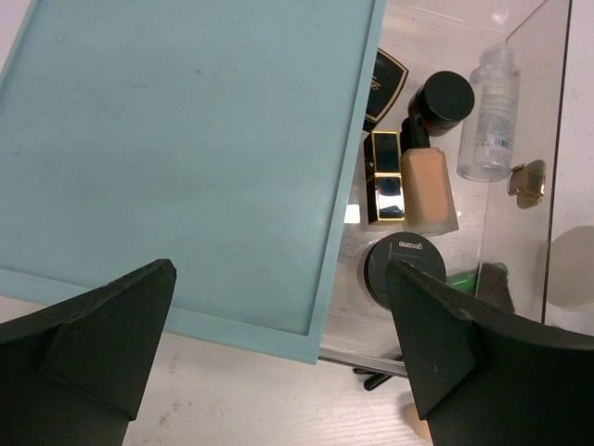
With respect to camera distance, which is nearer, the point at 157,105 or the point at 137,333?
the point at 137,333

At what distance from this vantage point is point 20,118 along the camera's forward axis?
8.81 inches

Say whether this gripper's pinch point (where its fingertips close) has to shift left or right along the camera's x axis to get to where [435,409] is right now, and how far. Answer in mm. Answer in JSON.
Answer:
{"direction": "right", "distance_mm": 43}

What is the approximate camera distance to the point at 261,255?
0.22 meters

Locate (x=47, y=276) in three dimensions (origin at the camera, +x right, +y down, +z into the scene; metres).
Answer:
(-0.145, 0.028, 0.206)

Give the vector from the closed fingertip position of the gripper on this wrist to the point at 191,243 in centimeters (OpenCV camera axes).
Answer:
(-5.8, -0.7, 6.7)

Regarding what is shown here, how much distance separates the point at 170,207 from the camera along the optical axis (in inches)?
8.67

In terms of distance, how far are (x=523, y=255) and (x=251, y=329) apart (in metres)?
0.20

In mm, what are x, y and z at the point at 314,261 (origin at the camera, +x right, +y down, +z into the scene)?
(9, 20, 219)

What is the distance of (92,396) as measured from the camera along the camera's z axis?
8.8 centimetres

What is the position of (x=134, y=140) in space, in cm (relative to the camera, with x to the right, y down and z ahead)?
(-10.4, -5.5, 22.7)

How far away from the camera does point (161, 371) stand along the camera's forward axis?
1.144 feet

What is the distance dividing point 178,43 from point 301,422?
341 millimetres

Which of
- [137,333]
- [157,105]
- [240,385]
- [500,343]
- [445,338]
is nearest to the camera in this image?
[500,343]

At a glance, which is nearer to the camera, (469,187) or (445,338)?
(445,338)

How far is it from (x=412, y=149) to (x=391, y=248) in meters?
0.08

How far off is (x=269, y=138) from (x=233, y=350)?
0.22 metres

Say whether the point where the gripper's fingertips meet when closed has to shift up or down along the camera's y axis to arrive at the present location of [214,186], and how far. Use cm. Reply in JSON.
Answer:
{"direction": "up", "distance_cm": 4.2}

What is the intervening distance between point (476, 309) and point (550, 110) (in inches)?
9.86

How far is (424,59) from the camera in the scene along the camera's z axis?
43.6 centimetres

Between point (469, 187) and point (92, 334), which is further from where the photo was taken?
point (469, 187)

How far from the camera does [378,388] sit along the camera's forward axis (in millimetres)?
361

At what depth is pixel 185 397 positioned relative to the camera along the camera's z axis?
346 millimetres

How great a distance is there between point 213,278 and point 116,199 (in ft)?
0.25

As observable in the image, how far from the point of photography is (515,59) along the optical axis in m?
0.33

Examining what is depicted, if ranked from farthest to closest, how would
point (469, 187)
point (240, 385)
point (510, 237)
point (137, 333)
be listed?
1. point (469, 187)
2. point (240, 385)
3. point (510, 237)
4. point (137, 333)

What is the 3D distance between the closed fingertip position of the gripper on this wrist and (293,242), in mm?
71
